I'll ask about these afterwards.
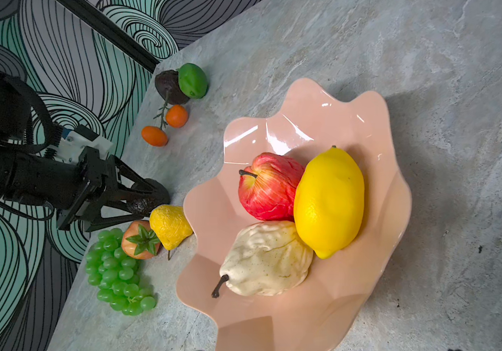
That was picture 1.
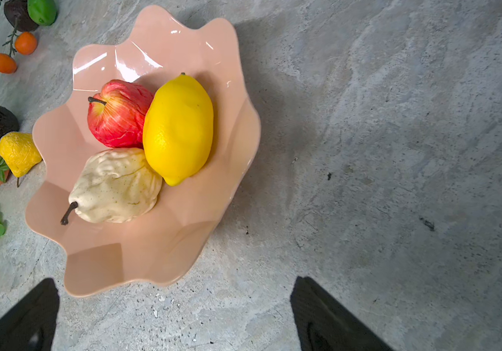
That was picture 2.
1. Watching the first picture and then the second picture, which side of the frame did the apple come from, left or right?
right
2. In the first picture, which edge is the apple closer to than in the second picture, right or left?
right
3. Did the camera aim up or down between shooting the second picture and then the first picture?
up
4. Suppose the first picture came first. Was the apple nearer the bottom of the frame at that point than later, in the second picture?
yes
